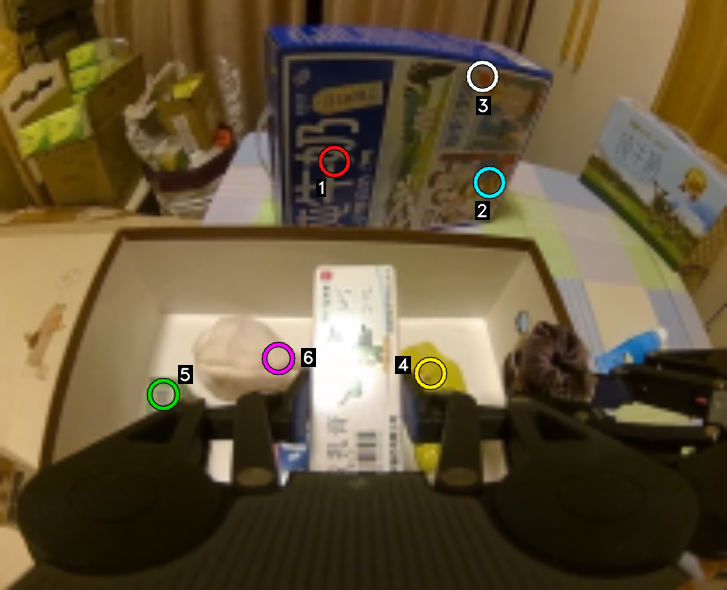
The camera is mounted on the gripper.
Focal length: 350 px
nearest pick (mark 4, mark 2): mark 4
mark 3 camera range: 264 mm
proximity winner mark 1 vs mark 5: mark 5
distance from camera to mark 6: 240 mm
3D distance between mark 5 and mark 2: 402 mm
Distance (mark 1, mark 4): 207 mm
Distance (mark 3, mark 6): 301 mm
